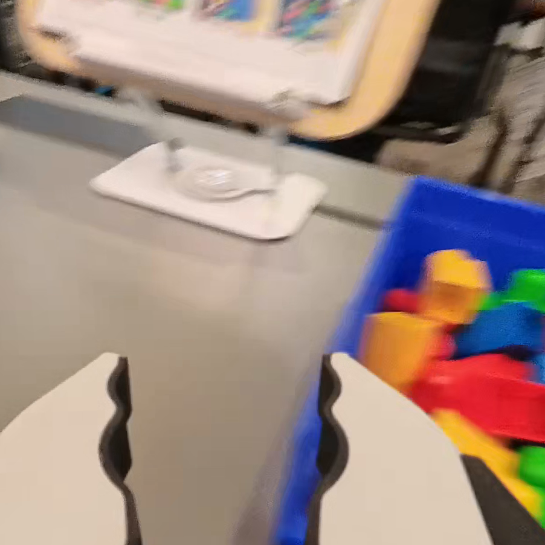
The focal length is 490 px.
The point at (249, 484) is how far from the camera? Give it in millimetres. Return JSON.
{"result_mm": 259}
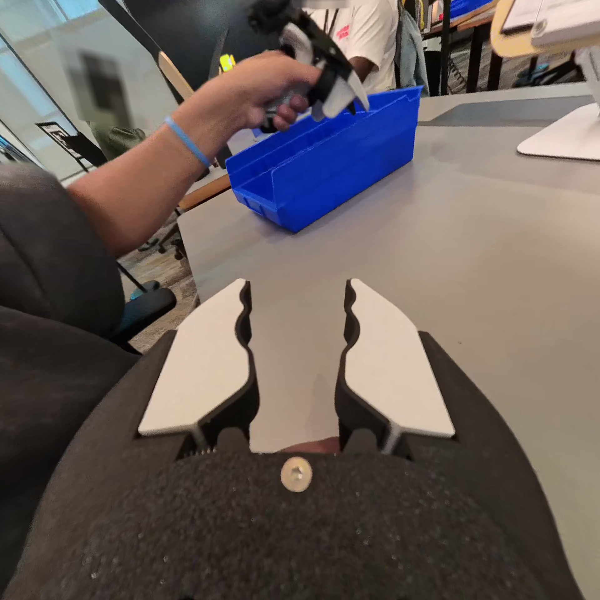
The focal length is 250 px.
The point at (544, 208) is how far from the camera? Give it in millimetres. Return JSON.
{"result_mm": 268}
